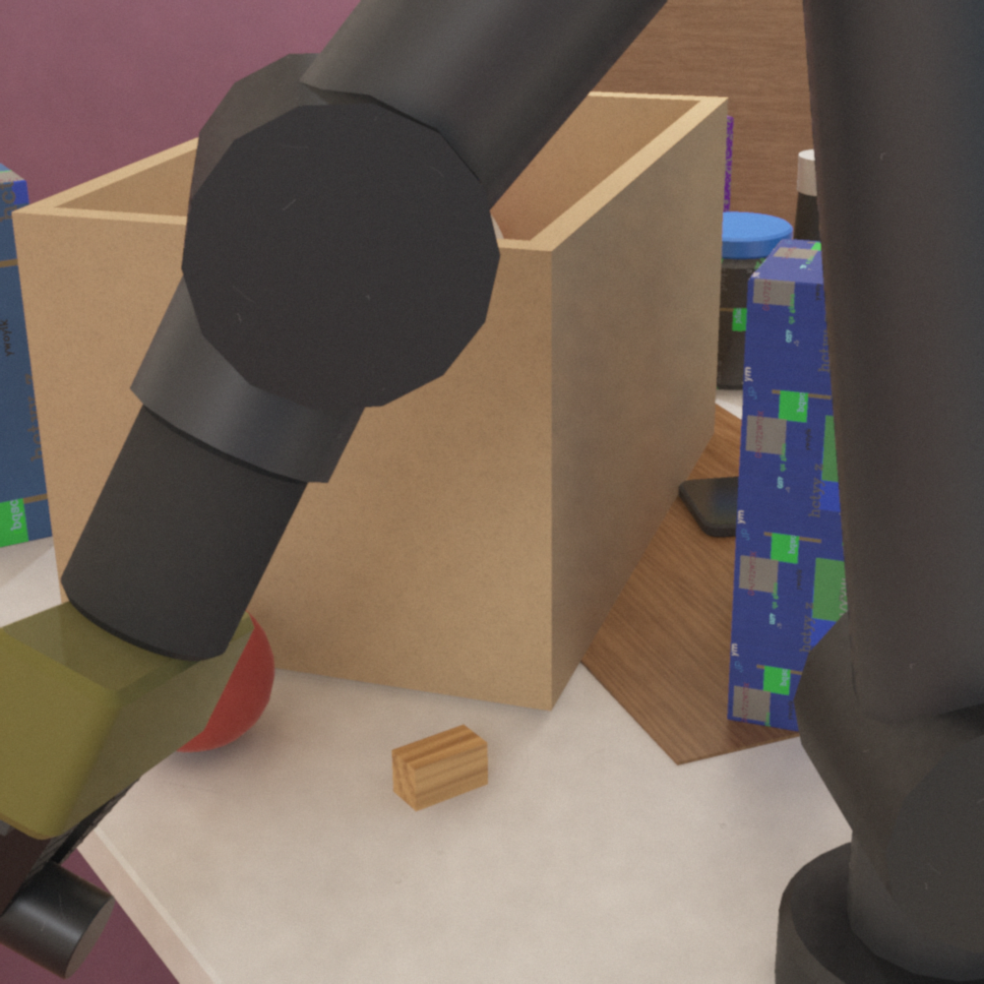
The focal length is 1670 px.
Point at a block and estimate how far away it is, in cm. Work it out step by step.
Pixel: (440, 767)
Opposite edges: (392, 784), (487, 750)
Span in the image = √((487 - 392)² + (784 - 750)²) = 101 px
True span ≈ 4.3 cm
Distance = focal length · true span / span in the image = 1670 · 4.3 / 101 = 71.1 cm
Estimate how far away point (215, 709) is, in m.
0.724
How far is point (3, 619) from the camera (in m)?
0.879
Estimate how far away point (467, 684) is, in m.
0.790
